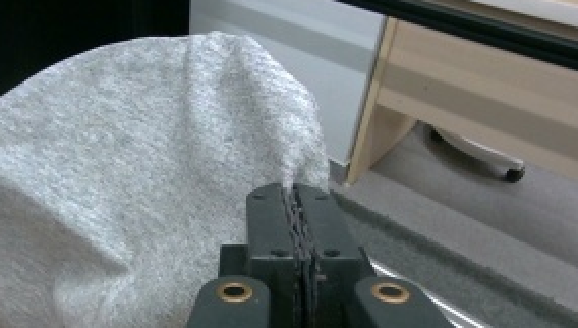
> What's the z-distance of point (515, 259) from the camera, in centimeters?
That's 137.4 centimeters.
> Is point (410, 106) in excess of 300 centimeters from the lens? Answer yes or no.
no
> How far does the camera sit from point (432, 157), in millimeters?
Approximately 1793 millimeters.
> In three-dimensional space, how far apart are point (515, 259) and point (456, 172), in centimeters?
44.2 centimeters
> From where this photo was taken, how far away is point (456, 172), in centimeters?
It's 173.1 centimeters away.
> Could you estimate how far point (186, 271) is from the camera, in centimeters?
About 15.8 centimeters.
